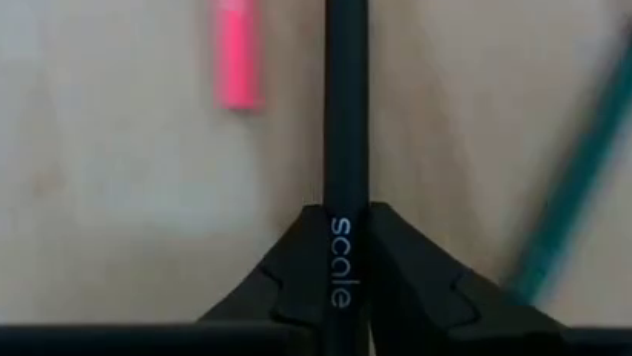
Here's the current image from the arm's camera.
Input: Depth estimate for the surface at (210, 270), please. Tell me briefly.
Output: The scene depth at the surface at (210, 270) is 11.3 centimetres.
Input: Work out how far the black pen seen at (347, 80) is from the camera's viewpoint. Answer in a sentence.
Output: From the lens, the black pen seen at (347, 80) is about 10.4 centimetres away.
Input: From where this photo was taken, how far away is the surface at (40, 250)? Answer in a sentence.
Output: Along the camera's viewing axis, the surface at (40, 250) is 11.2 centimetres out.
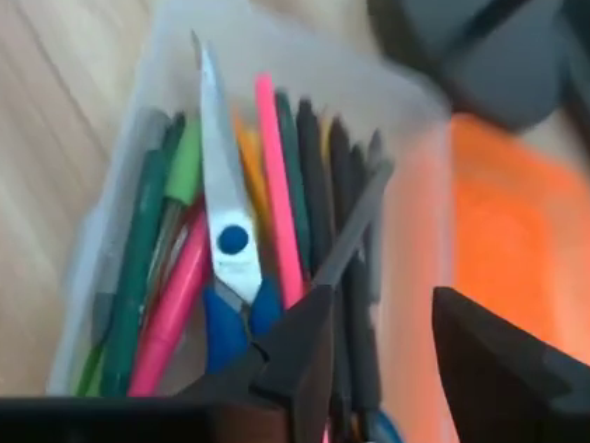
Input: Depth estimate for the thin grey pencil seen at (346, 230), please. Answer in a sentence.
Output: The scene depth at the thin grey pencil seen at (346, 230) is 17.3 centimetres.
Input: Work out how far the surface at (317, 49) is from the camera's viewpoint. Answer in a sentence.
Output: From the lens, the surface at (317, 49) is about 19.5 centimetres away.
Input: From where this photo was taken, how far away is the surface at (101, 404)? Answer in a sentence.
Output: Along the camera's viewing axis, the surface at (101, 404) is 3.7 centimetres out.
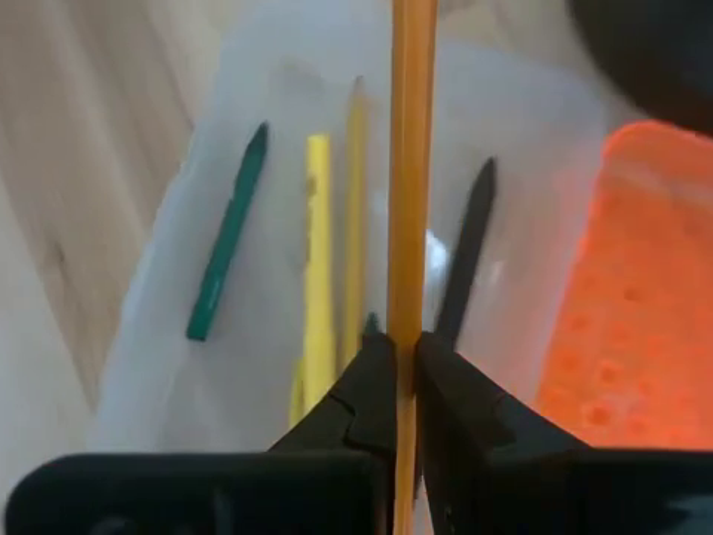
Input: Depth estimate for the surface at (609, 317), please. Tell me briefly.
Output: The scene depth at the surface at (609, 317) is 19.6 centimetres.
Input: Work out how far the green crayon seen at (229, 229) is from the camera's viewpoint. Answer in a sentence.
Output: From the lens, the green crayon seen at (229, 229) is about 18.6 centimetres away.
Input: From where this photo was taken, how far away is the surface at (428, 222)? Answer in a sentence.
Output: Along the camera's viewing axis, the surface at (428, 222) is 19.3 centimetres out.
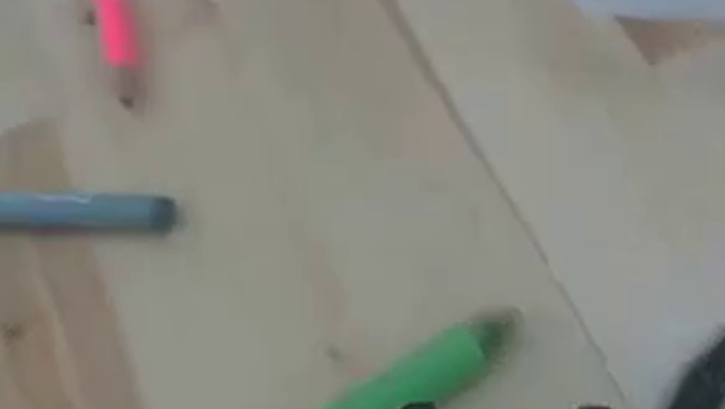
Input: Depth estimate for the black pen seen at (698, 392), please. Answer in a sentence.
Output: The scene depth at the black pen seen at (698, 392) is 14.8 centimetres.
Input: Work out how far the surface at (73, 347) is from the camera's viewpoint. Answer in a sentence.
Output: From the lens, the surface at (73, 347) is about 19.2 centimetres away.
Input: From where this photo was taken, how far away is the surface at (53, 208)? Answer in a sentence.
Output: Along the camera's viewing axis, the surface at (53, 208) is 20.7 centimetres out.
